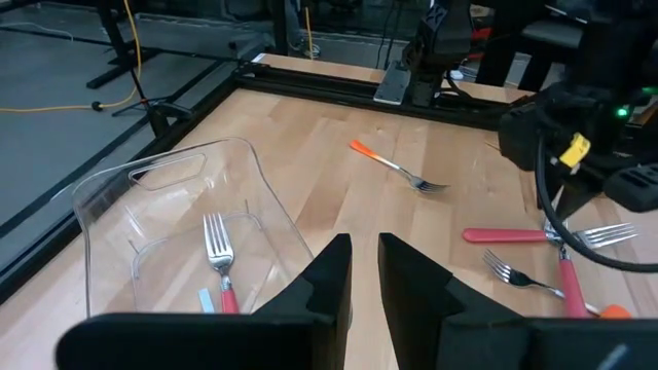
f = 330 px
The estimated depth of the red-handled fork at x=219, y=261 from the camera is 14.2 in.
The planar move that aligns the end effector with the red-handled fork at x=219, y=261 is 5.3 in to the left and 5.6 in down.
